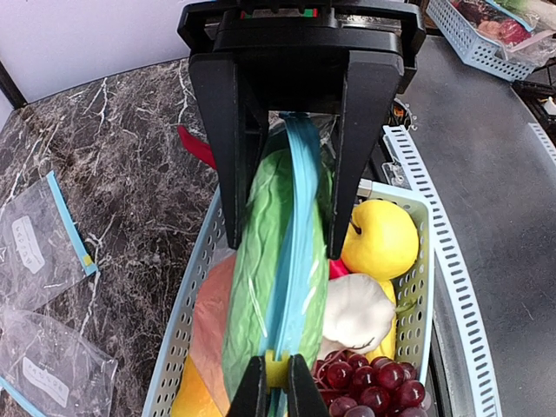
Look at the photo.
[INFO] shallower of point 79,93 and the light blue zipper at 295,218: The light blue zipper at 295,218
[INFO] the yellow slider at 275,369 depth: 0.087 m
